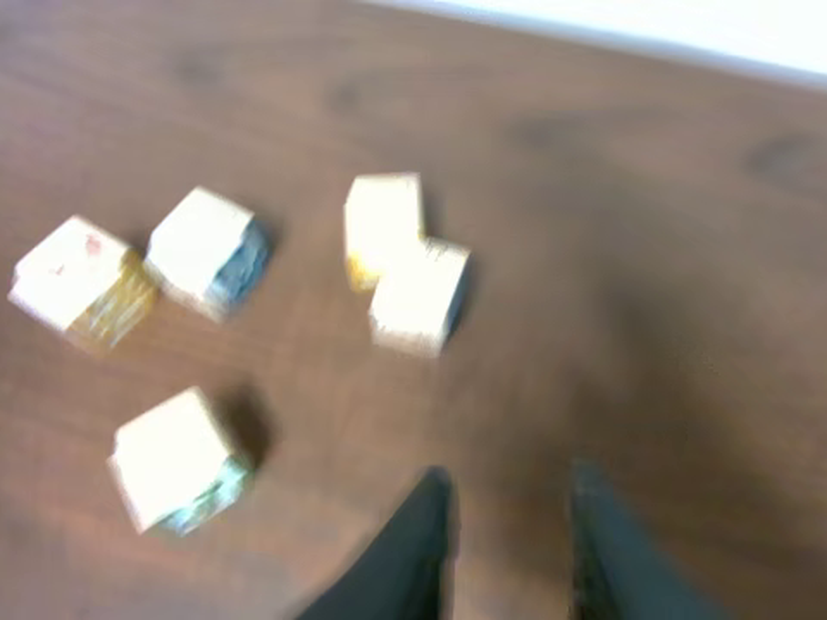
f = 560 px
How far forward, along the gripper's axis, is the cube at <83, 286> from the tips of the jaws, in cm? ~12.7 cm
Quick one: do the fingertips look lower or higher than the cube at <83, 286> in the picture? lower
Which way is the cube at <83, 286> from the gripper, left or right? left
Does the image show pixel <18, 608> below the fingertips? yes
